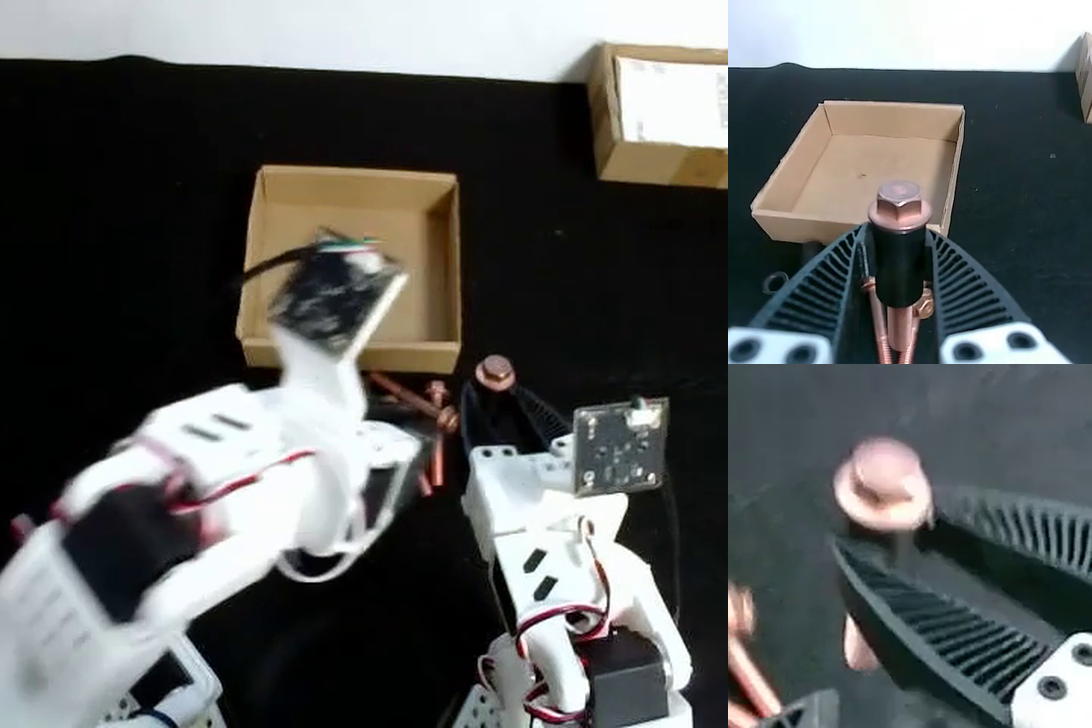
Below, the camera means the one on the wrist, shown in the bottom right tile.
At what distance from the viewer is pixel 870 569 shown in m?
0.182

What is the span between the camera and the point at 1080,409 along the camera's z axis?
0.417m

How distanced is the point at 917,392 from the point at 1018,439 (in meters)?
0.055

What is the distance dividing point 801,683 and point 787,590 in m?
0.040

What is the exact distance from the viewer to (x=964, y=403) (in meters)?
0.395

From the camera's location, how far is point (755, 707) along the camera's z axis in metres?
0.303

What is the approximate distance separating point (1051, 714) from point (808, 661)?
0.187 m

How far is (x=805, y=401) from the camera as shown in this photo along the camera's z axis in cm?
36.8

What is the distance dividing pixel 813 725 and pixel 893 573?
0.232 feet

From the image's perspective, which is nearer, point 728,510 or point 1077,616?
point 1077,616

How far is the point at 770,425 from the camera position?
35.7 cm

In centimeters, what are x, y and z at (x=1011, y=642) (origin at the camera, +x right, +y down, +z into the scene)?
(2.2, 2.1, 17.1)

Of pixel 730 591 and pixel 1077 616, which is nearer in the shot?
pixel 1077 616

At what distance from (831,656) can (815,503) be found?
0.227 feet

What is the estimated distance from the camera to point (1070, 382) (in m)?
0.422

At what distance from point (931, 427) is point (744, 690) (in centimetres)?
15.7

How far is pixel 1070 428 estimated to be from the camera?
40.9 cm

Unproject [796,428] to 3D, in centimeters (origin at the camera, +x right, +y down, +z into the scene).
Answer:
(-5.1, -5.3, 36.1)

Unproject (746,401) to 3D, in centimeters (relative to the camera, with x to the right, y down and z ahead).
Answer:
(-7.3, -6.4, 35.9)

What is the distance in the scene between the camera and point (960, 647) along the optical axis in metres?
0.168
